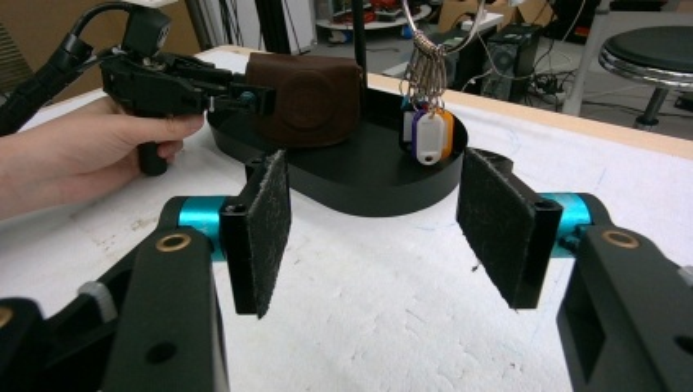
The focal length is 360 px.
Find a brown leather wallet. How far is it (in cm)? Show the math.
Position in the image: (314, 80)
Edges: (299, 145), (304, 56)
Size in the image = √((304 - 299)² + (145 - 56)²) = 89 px
Actual size ≈ 8.4 cm
Depth = focal length · actual size / size in the image = 360 · 8.4 / 89 = 34.0 cm
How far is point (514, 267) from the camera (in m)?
0.083
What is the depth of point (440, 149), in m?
0.311
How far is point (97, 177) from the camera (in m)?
0.310
